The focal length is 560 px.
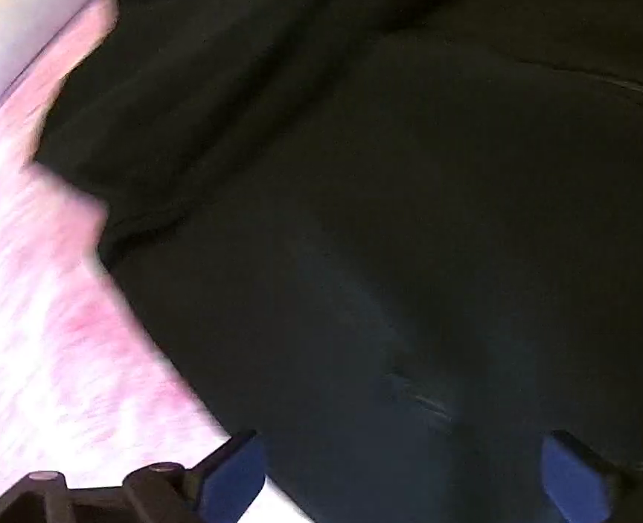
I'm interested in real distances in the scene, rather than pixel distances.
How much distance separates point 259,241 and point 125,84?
22.8 cm

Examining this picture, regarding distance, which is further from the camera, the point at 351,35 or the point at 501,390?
the point at 351,35

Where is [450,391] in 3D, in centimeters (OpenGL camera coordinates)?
(5.3, -5.3, -22.2)

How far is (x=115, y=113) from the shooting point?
1.348 ft

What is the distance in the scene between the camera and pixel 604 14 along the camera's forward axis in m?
0.268

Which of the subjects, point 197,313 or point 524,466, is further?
point 197,313

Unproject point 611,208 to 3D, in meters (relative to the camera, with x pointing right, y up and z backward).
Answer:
(0.125, 0.026, -0.221)

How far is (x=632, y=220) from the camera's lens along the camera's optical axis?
0.214m

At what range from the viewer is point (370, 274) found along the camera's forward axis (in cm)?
25.8

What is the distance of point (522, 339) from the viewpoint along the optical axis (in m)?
0.216

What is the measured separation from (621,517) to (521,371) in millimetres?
145

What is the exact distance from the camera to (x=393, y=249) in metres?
0.260

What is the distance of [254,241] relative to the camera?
30.0cm

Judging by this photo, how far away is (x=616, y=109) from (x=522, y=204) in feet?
0.225

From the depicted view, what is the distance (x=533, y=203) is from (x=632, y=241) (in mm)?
48

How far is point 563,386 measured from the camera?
0.201m

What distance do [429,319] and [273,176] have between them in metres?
0.129

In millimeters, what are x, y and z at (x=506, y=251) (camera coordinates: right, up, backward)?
(79, 5, -233)

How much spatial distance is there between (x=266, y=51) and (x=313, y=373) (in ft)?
0.716

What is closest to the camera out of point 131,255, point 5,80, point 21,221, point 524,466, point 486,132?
point 524,466

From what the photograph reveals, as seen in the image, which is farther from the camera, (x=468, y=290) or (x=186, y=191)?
(x=186, y=191)

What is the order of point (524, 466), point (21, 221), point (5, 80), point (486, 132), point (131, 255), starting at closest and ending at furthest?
point (524, 466) < point (486, 132) < point (131, 255) < point (21, 221) < point (5, 80)

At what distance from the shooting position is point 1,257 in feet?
1.437
